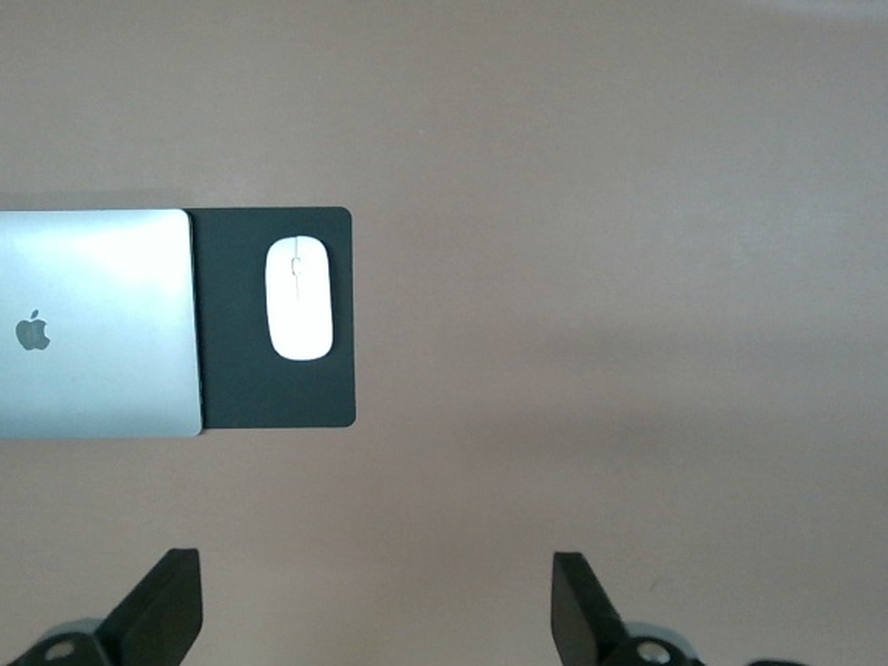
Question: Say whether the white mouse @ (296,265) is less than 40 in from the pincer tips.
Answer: yep

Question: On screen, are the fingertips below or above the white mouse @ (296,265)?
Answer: below

